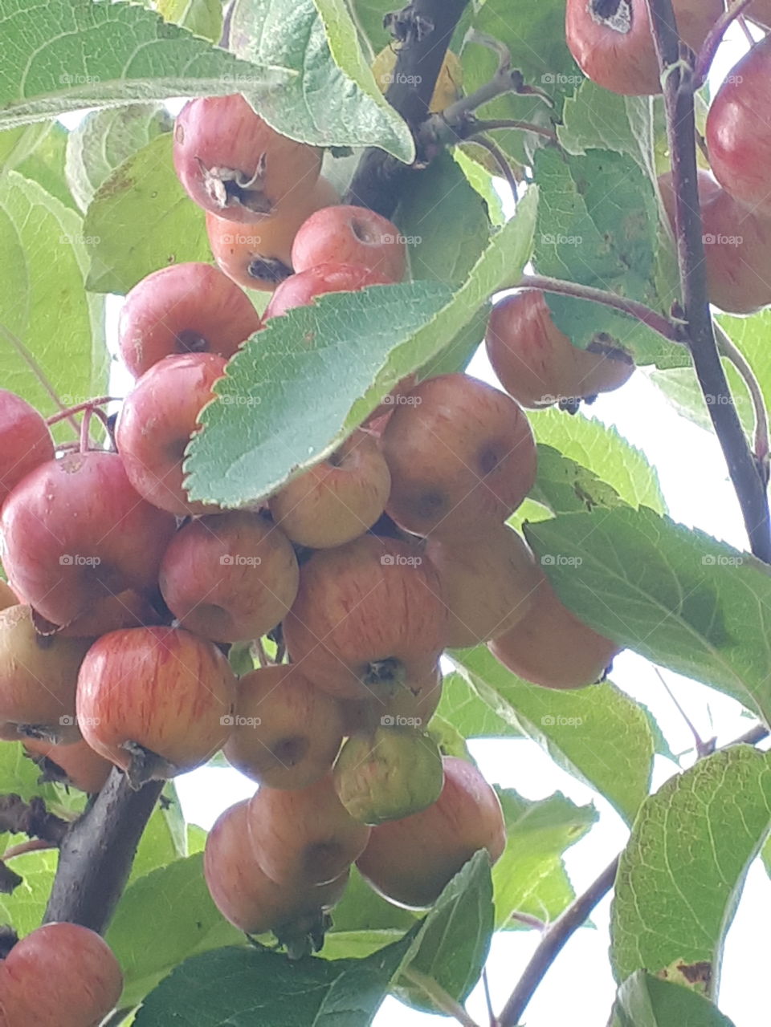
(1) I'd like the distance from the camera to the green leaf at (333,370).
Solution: 401 mm
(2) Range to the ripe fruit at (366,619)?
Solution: 451 mm
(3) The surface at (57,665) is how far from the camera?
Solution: 471 mm
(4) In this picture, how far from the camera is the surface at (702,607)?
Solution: 481 mm
